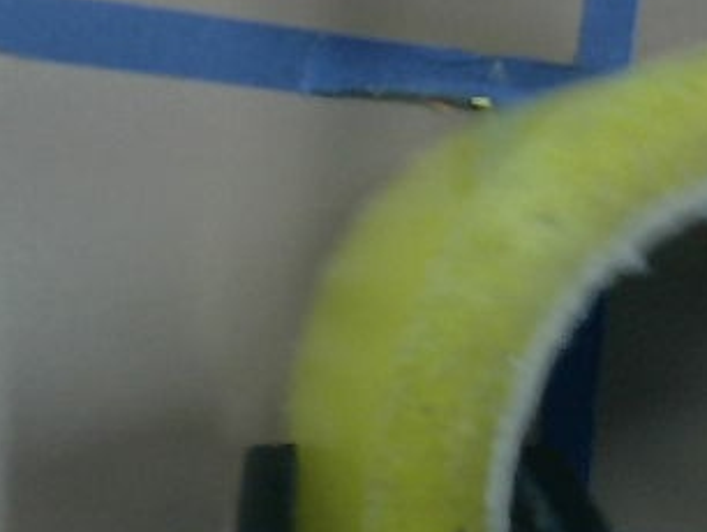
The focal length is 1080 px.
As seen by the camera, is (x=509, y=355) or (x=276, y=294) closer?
(x=509, y=355)

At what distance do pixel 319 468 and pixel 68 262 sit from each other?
0.05 metres

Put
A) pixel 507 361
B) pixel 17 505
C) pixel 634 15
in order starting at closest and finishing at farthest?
pixel 507 361, pixel 17 505, pixel 634 15

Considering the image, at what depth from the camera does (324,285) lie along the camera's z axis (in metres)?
0.16

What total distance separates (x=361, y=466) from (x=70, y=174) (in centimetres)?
6.5

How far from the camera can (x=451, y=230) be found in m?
0.12

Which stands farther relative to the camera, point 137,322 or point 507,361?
point 137,322

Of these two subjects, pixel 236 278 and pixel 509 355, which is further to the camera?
pixel 236 278

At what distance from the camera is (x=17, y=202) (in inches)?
6.00

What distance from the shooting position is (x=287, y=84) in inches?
6.39

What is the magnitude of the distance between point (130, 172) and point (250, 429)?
0.04m

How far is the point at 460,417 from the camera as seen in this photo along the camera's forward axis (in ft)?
0.38

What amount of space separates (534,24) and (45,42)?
0.08 meters

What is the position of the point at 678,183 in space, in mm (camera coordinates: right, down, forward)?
(37, -9, 123)

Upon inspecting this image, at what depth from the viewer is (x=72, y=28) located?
0.503 feet

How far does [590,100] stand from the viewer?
124 millimetres

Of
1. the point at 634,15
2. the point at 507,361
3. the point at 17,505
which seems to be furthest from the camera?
the point at 634,15

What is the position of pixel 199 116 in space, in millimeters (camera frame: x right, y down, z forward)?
(-23, -22, 159)

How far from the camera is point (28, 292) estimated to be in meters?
0.15

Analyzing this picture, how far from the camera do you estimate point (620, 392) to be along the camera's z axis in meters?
0.18

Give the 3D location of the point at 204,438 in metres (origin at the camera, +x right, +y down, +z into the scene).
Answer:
(-0.022, 0.026, 0.161)

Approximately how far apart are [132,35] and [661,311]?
0.10 meters

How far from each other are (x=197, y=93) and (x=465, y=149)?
45 mm
